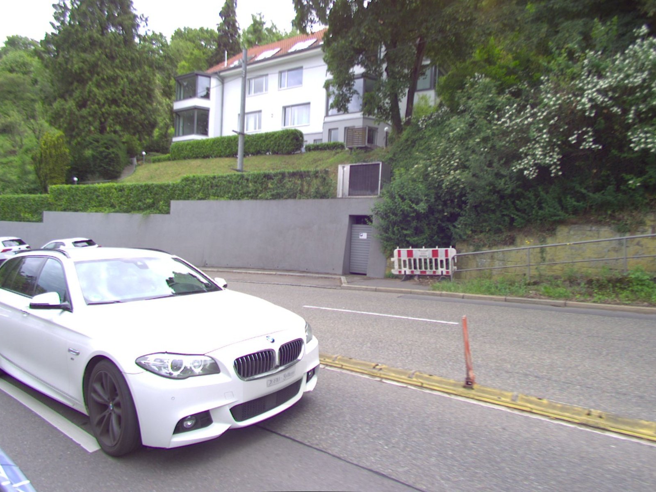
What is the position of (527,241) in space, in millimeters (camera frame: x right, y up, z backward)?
(5733, 126, -11998)

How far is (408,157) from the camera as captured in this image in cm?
1712

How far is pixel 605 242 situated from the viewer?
35.6 feet

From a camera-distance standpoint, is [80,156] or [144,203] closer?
[144,203]

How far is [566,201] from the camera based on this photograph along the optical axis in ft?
38.0

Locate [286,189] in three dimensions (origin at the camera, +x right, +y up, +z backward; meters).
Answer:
(-1.85, 2.44, -18.09)

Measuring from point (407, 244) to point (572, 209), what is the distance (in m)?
4.80

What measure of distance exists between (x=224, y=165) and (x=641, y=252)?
24426mm

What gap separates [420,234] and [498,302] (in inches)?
201

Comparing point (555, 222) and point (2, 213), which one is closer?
point (555, 222)

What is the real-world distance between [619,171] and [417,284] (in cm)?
596

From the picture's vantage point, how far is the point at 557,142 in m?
11.0

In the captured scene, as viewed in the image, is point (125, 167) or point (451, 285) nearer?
point (451, 285)

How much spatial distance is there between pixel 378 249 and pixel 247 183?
26.1 feet

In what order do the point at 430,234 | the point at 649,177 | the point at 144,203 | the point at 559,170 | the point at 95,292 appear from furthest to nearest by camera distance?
the point at 144,203
the point at 430,234
the point at 559,170
the point at 649,177
the point at 95,292

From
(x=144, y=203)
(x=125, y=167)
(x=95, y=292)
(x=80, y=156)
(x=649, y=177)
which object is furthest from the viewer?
(x=80, y=156)

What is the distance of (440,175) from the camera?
14.0 metres

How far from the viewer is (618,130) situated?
1040 cm

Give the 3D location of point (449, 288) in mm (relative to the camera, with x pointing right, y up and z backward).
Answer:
(3224, -1101, -11000)

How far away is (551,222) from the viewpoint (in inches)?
458

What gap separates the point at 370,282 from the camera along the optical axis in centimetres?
1302

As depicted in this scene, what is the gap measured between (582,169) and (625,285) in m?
4.64

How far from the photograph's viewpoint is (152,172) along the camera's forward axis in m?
31.6
